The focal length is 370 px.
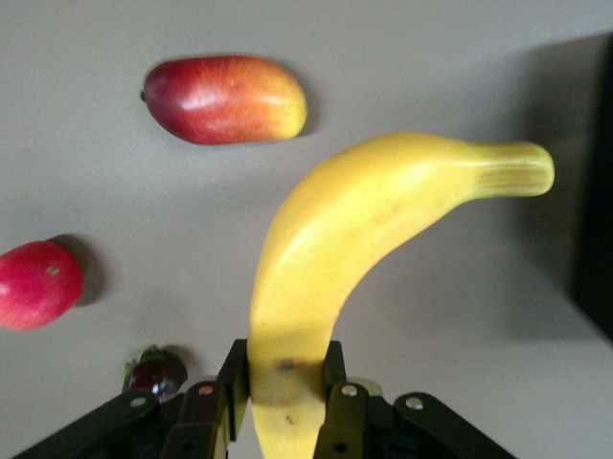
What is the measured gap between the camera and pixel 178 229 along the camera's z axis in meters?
0.347

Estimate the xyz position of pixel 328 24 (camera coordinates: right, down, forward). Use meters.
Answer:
(0.014, -0.162, 0.286)

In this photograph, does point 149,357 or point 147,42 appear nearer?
point 147,42

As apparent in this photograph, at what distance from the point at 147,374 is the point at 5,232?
20.0 cm

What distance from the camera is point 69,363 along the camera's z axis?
40.5 cm

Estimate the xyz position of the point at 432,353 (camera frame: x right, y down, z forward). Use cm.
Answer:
(12.0, 11.7, 36.1)

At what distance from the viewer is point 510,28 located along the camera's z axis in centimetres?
27.5

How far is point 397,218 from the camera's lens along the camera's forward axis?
0.122 metres

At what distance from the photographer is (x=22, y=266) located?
30.8 centimetres

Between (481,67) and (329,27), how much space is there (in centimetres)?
12.1

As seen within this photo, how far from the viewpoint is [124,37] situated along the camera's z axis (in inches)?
11.91

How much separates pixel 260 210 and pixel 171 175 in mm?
85

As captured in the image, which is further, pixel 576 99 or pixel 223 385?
pixel 576 99

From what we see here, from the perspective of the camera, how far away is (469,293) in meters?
0.339

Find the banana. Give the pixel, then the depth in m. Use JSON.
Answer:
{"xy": [383, 201], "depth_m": 0.119}

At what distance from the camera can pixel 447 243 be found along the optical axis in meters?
0.327

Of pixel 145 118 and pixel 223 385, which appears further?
pixel 145 118

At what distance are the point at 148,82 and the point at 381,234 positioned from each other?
228mm
